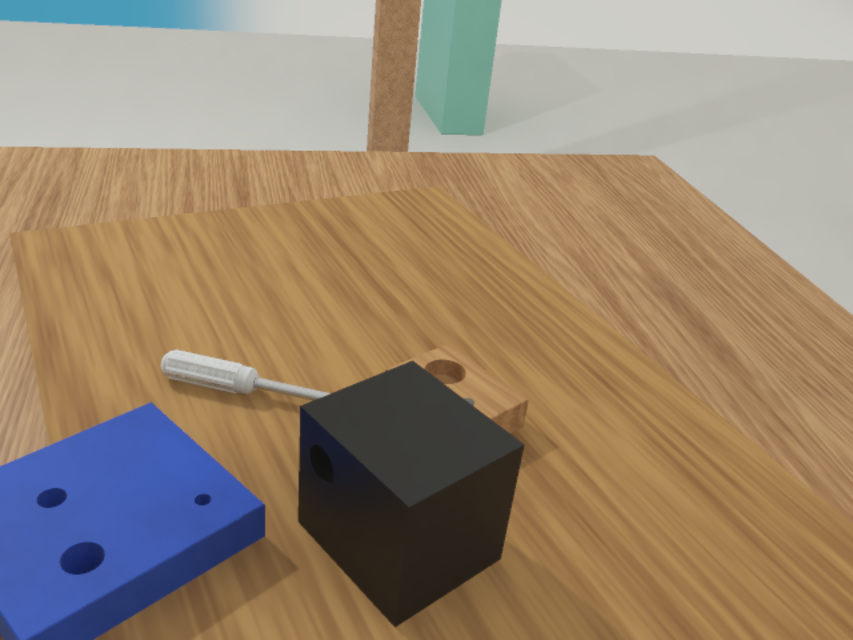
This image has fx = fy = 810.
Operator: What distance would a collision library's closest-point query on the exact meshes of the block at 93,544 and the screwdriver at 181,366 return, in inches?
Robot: 1.6
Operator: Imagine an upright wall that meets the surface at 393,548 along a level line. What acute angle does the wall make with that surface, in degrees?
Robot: 0
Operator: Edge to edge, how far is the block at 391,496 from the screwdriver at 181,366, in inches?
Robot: 1.3
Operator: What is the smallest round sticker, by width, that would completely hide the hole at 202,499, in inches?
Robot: 0.3
